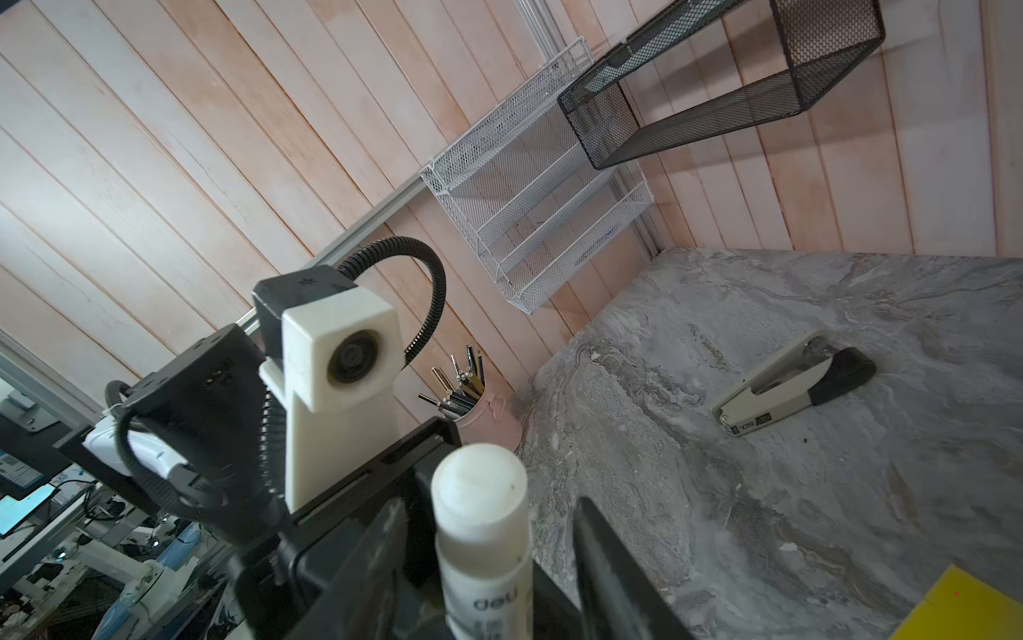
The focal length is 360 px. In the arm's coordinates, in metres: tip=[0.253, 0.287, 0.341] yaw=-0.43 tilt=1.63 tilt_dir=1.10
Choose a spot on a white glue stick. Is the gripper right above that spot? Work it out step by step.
White glue stick: pixel (477, 487)
Going straight down, the gripper lands at: (482, 517)
Offset right in the image ≈ 0.010 m
Offset up in the image ≈ -0.007 m (as if seen from straight overhead; perspective puts the point's pixel above the landing spot)
Image right, in the arm's axes = (cos(yaw), sin(yaw)) = (cos(-0.43), sin(-0.43)) = (0.909, -0.417)
Image up, in the arm's axes = (-sin(yaw), cos(yaw)) = (0.417, 0.909)
Move = offset right × image right + offset up × image up = 0.010 × (0.909, -0.417) + (-0.007) × (0.417, 0.909) = (0.006, -0.011) m
Goal = tip + move = (0.253, 0.287) + (0.006, -0.011) = (0.259, 0.276) m
Distance to move = √(0.006² + (-0.011)²) = 0.013 m
Lined up (within 0.02 m)? 0.013 < 0.02, so yes
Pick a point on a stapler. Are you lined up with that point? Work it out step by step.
Stapler: pixel (811, 372)
Going straight down, the gripper lands at: (482, 517)
Offset right in the image ≈ 0.218 m
Offset up in the image ≈ 0.256 m
Image right, in the arm's axes = (cos(yaw), sin(yaw)) = (cos(-0.43), sin(-0.43)) = (0.909, -0.417)
Image up, in the arm's axes = (-sin(yaw), cos(yaw)) = (0.417, 0.909)
Move = offset right × image right + offset up × image up = 0.218 × (0.909, -0.417) + 0.256 × (0.417, 0.909) = (0.305, 0.142) m
Goal = tip + move = (0.253, 0.287) + (0.305, 0.142) = (0.558, 0.429) m
Distance to move = √(0.305² + 0.142²) = 0.336 m
Lined up (within 0.02 m)? 0.336 ≥ 0.02, so no
